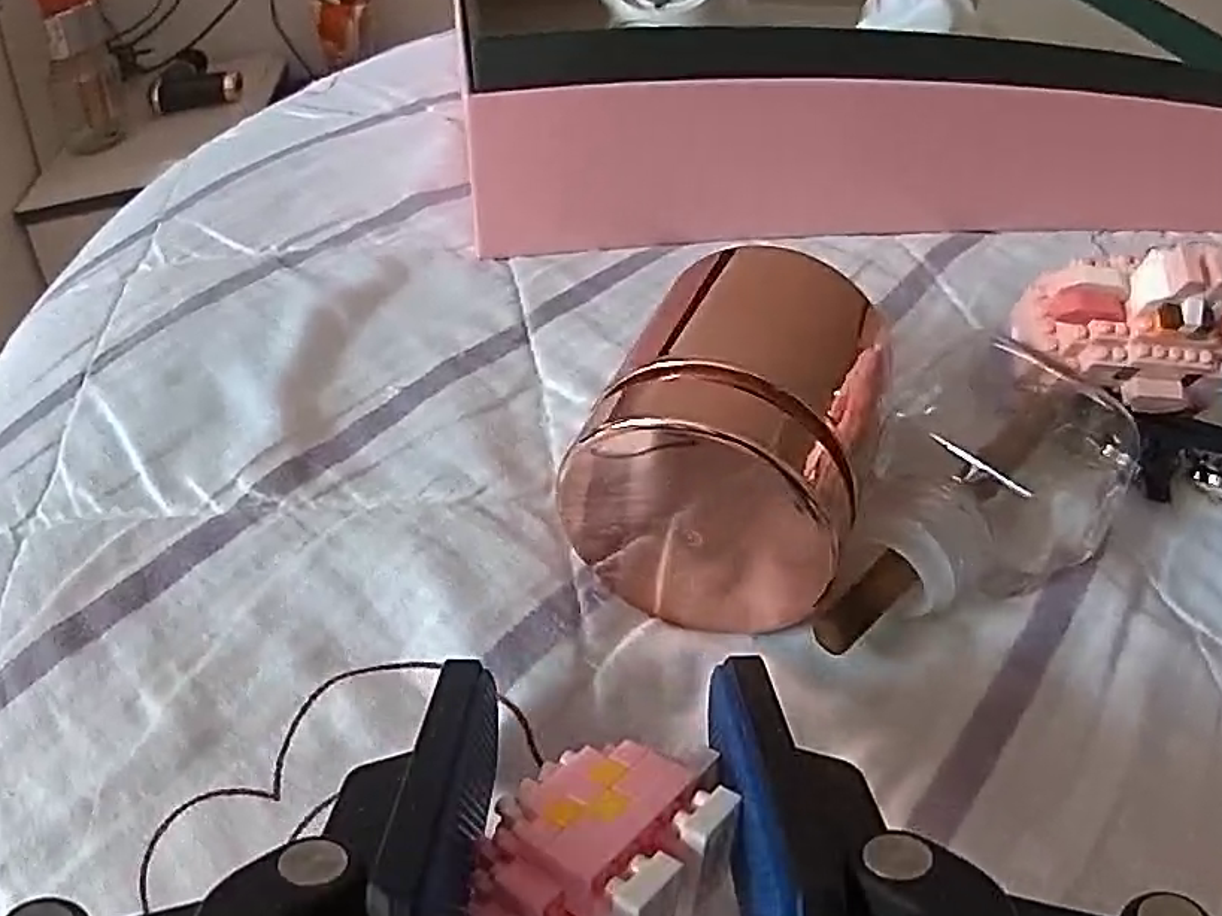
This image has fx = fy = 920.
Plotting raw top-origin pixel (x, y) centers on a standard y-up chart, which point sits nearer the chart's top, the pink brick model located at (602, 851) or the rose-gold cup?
the pink brick model
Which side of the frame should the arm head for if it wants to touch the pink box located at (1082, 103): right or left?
right
